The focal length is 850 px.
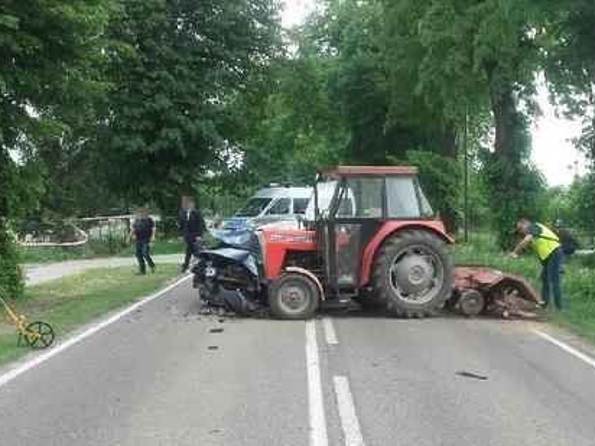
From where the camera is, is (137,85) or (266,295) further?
(137,85)

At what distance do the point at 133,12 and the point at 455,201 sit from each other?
50.8 feet

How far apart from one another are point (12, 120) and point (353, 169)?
615 centimetres

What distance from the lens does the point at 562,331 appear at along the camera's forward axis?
12.2 meters

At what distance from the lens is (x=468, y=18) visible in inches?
792

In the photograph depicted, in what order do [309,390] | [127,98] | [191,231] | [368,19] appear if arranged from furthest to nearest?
[368,19] → [127,98] → [191,231] → [309,390]

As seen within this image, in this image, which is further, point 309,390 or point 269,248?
point 269,248

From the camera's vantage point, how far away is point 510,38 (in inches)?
742

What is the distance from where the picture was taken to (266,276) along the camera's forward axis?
12671 mm

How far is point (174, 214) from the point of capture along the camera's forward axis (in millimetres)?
34522

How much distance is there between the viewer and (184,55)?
32051 millimetres

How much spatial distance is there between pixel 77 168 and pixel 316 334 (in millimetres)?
32245

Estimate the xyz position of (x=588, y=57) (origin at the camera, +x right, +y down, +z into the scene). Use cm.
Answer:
(564, -322, 1634)

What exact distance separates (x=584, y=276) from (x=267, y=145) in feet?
106

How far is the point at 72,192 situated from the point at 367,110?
1454cm

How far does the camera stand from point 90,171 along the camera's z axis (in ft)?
128

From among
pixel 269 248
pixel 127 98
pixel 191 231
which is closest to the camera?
pixel 269 248

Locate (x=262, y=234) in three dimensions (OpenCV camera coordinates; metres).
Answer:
(-0.53, 0.17, 12.96)

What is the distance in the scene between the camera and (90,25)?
1469 centimetres

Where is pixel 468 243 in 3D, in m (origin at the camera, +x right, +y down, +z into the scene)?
(6.69, 0.79, 33.12)

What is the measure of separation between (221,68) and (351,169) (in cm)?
2148

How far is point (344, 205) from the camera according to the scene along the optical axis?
12.8 meters

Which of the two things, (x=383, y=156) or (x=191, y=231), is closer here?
(x=191, y=231)
